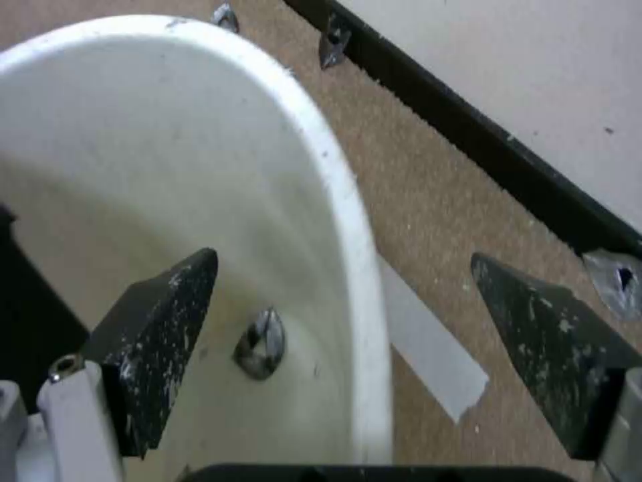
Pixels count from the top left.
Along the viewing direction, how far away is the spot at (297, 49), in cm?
54.5
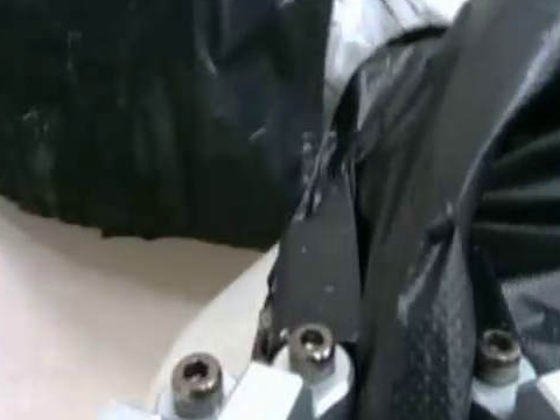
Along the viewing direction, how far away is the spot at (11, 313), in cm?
44.8
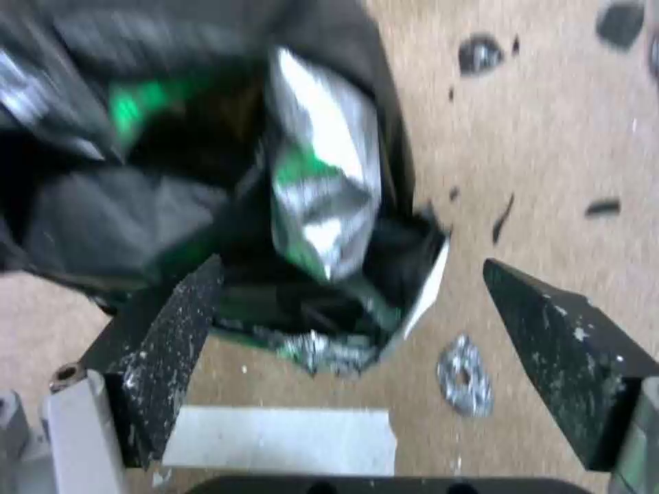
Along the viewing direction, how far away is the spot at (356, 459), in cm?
38.6
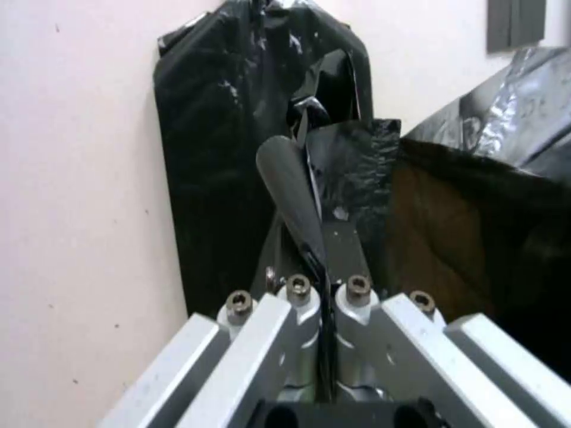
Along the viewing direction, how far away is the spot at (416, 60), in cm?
49.4
